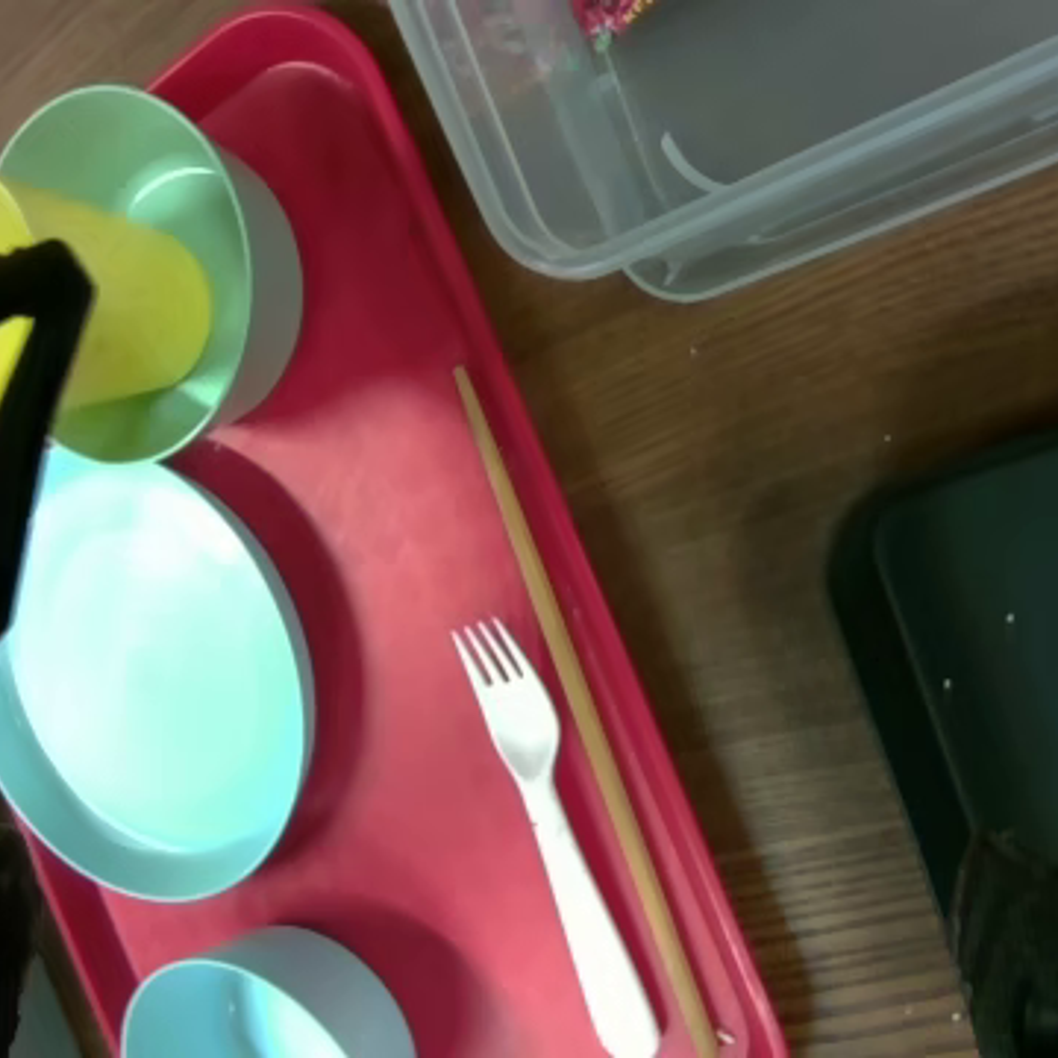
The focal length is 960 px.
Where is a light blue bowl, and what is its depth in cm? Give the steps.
Pixel: (277, 968)
Edge pixels: (139, 991), (386, 991)
Size in pixels = 386 - 139 = 247 px
Real size ≈ 9.4 cm
Distance from the camera = focal length × real size / size in pixels = 960 × 9.4 / 247 = 36.5 cm
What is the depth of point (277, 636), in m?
0.351
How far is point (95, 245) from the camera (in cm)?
28.4
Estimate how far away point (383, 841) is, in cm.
35.2
